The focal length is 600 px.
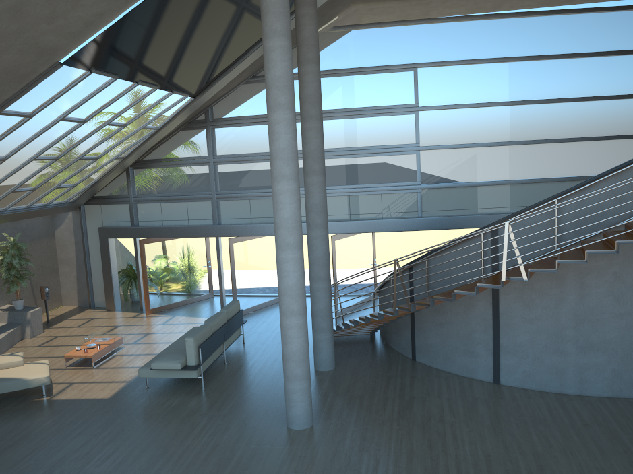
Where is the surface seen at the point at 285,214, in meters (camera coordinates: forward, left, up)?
(7.95, 0.41, 0.30)

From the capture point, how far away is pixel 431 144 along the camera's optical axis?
45.3ft

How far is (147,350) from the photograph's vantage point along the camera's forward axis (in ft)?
40.5

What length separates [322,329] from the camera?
10507 mm

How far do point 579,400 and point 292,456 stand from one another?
4364 millimetres

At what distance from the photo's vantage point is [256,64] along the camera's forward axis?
13.5m

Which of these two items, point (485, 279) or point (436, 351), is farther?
point (436, 351)

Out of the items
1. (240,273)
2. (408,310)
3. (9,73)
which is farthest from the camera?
(240,273)

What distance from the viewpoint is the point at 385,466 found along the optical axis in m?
7.22

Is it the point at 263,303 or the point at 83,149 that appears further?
the point at 263,303

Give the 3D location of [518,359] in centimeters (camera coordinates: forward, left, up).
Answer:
(936, -315, -192)

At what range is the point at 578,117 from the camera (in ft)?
44.8

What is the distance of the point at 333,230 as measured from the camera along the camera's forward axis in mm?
14025

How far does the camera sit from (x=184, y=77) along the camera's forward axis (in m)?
11.5

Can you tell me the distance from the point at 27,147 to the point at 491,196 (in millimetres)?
9764

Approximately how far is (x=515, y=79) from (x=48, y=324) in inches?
499

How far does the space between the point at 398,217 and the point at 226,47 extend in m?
5.55

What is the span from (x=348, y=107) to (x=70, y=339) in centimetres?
828

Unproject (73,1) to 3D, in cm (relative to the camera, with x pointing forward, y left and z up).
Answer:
(701, 286, 278)

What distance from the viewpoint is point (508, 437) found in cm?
781

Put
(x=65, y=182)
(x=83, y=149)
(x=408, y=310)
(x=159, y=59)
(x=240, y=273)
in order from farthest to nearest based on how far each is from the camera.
1. (x=240, y=273)
2. (x=65, y=182)
3. (x=83, y=149)
4. (x=159, y=59)
5. (x=408, y=310)

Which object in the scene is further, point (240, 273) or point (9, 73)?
point (240, 273)

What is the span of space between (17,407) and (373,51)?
10.2m
